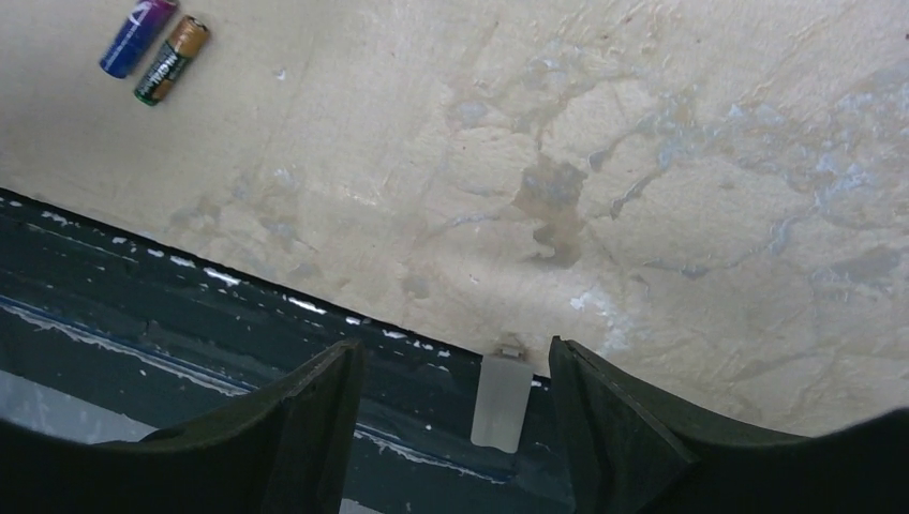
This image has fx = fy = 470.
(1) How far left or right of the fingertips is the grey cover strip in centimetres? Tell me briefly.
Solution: From here, 2.1 cm right.
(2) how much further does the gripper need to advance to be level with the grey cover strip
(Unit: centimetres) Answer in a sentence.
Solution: I'd say 2.2 cm.
